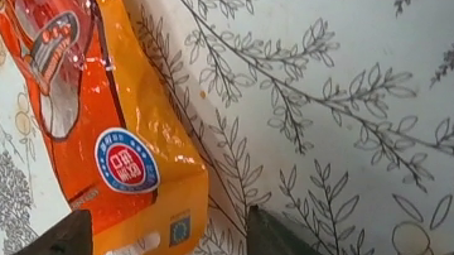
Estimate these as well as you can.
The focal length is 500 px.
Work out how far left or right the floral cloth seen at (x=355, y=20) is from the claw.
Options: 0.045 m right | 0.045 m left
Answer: 0.045 m right
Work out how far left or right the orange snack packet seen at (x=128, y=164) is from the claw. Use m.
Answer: 0.013 m left
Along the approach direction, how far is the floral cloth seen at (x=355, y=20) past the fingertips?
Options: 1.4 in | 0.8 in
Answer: 0.8 in
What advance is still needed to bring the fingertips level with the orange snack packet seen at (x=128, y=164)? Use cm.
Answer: 1.6 cm
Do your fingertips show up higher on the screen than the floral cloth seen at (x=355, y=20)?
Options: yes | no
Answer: no
